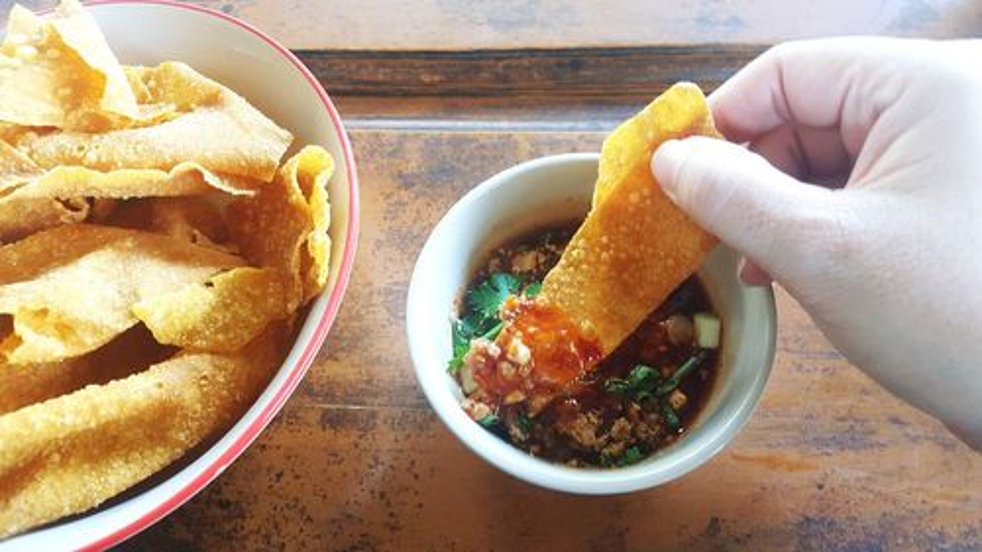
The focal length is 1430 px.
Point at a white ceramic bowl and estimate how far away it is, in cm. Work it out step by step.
Pixel: (533, 213)
Edges: (427, 244), (745, 421)
Size in pixels = sqrt((745 - 427)^2 + (421 - 244)^2) = 364 px
Actual size: about 9.7 cm
Distance = focal length * actual size / size in pixels = 1430 * 9.7 / 364 = 38.1 cm
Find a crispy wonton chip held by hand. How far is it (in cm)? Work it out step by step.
Pixel: (609, 260)
Edges: (527, 401), (700, 91)
Size in pixels = sqrt((700 - 527)^2 + (401 - 91)^2) = 355 px
Actual size: about 9.3 cm
Distance = focal length * actual size / size in pixels = 1430 * 9.3 / 355 = 37.5 cm
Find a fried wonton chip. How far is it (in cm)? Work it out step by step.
Pixel: (177, 136)
Edges: (14, 142), (285, 130)
Size in pixels = sqrt((285 - 14)^2 + (142 - 130)^2) = 271 px
Actual size: about 7.3 cm
Distance = focal length * actual size / size in pixels = 1430 * 7.3 / 271 = 38.5 cm
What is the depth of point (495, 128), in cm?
46.0
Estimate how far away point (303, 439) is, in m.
0.40
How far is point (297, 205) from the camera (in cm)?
37.7
